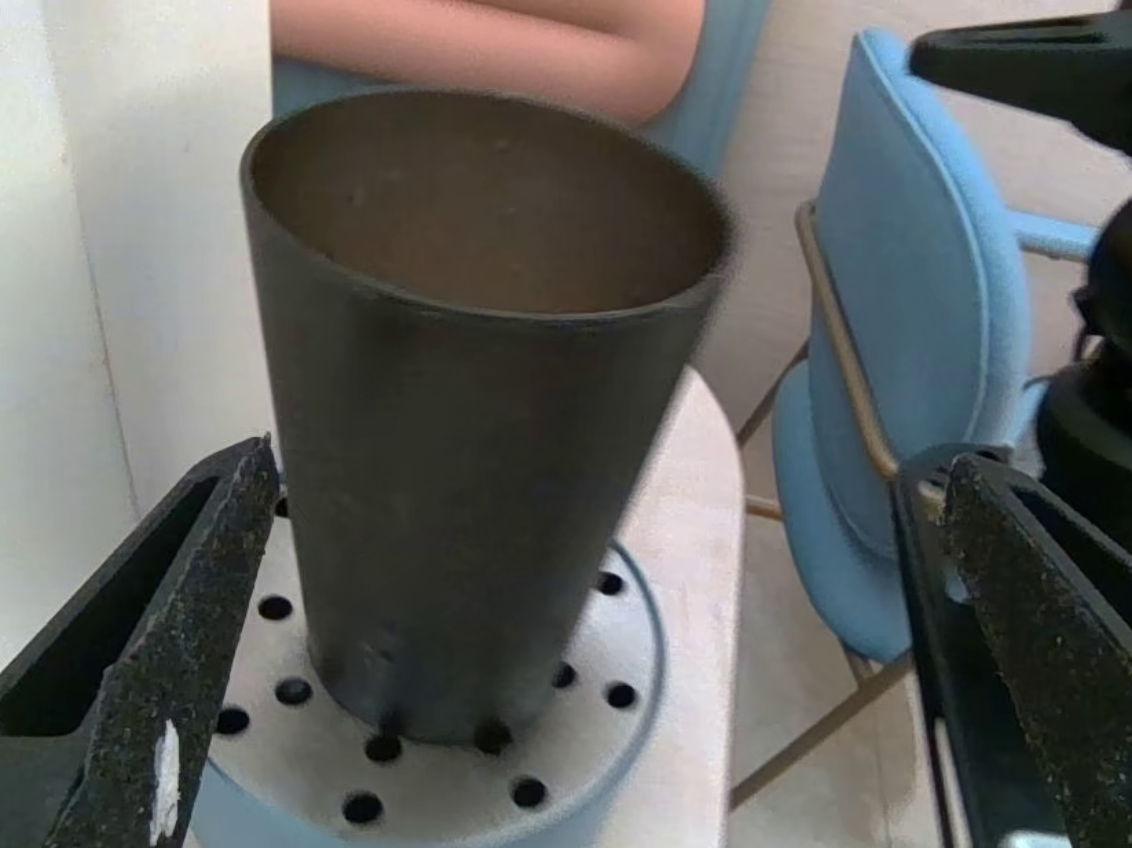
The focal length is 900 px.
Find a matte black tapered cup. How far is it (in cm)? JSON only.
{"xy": [490, 243], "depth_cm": 17.7}
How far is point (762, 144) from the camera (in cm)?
113.3
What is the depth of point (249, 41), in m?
0.190
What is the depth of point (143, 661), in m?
0.087
